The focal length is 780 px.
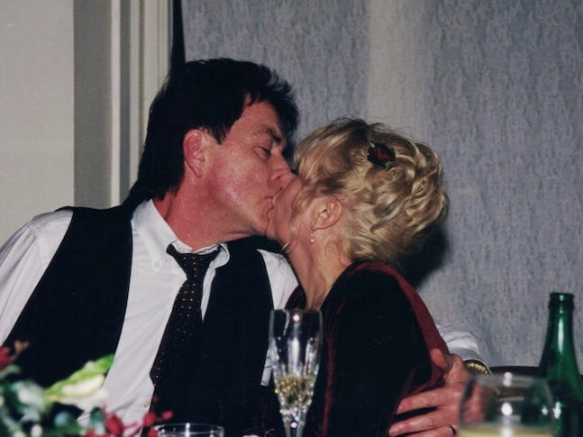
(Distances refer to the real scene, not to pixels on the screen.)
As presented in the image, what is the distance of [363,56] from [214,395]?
1.35m

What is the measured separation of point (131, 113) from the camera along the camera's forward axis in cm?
248

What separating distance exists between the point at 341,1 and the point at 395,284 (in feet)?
4.78

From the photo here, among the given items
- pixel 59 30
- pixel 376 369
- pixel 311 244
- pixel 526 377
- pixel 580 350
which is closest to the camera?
pixel 526 377

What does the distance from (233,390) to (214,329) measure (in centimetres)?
15

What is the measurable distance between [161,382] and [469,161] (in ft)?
4.52

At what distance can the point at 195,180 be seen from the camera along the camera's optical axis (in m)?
2.12

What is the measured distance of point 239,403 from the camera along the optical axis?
1881mm

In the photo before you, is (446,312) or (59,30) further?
(446,312)

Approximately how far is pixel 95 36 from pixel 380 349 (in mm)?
1347

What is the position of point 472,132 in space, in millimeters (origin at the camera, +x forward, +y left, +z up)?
(2670, -611, 289)

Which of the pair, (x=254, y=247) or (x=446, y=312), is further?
(x=446, y=312)

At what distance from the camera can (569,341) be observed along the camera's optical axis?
3.73ft

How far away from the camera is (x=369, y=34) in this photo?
2.69 m

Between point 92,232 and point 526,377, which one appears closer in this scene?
point 526,377

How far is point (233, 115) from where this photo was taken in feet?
6.89

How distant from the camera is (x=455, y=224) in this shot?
106 inches

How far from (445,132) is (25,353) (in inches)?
61.7

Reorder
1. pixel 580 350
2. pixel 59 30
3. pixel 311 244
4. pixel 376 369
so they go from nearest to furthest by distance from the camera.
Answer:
pixel 376 369 → pixel 311 244 → pixel 59 30 → pixel 580 350

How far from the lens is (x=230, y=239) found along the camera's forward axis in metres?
2.11

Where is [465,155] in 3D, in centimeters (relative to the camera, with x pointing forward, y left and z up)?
(267, -59, 21)

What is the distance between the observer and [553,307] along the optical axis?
1.12 meters

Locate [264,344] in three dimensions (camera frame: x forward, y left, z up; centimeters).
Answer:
(196, 7, -31)
